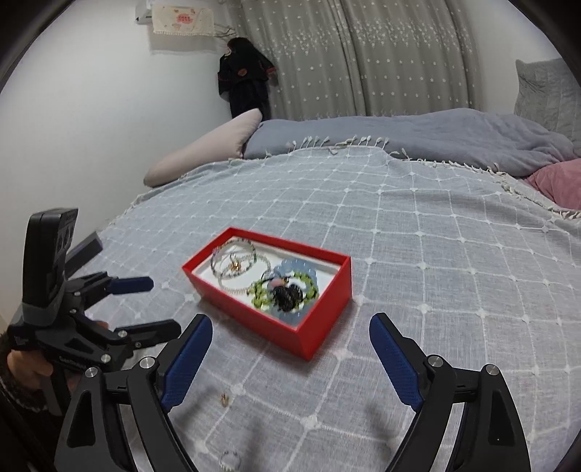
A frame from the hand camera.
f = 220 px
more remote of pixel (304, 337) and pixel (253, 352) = pixel (253, 352)
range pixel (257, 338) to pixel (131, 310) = 23.1 cm
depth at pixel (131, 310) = 28.8 cm
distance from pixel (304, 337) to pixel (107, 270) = 52.3 cm
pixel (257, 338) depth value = 22.2 cm
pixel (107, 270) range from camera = 41.4 cm
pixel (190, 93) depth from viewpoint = 150.5 cm
